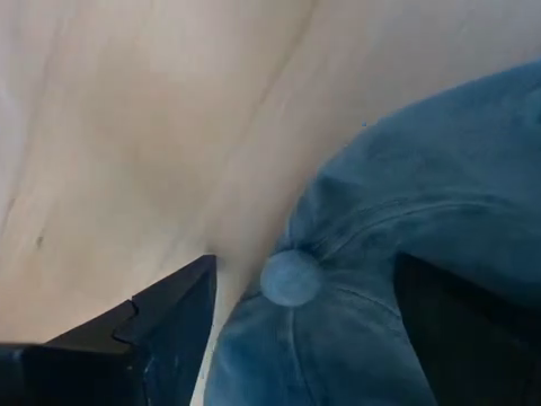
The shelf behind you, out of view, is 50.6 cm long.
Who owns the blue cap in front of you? I can't tell who owns it from the photo.
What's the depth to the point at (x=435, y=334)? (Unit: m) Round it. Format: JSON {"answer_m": 0.07}
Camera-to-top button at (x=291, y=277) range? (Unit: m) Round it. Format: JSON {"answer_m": 0.09}
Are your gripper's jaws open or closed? Open
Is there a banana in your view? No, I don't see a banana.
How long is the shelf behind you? 50.6 cm
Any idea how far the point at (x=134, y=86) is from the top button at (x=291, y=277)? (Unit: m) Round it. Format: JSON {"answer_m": 0.06}
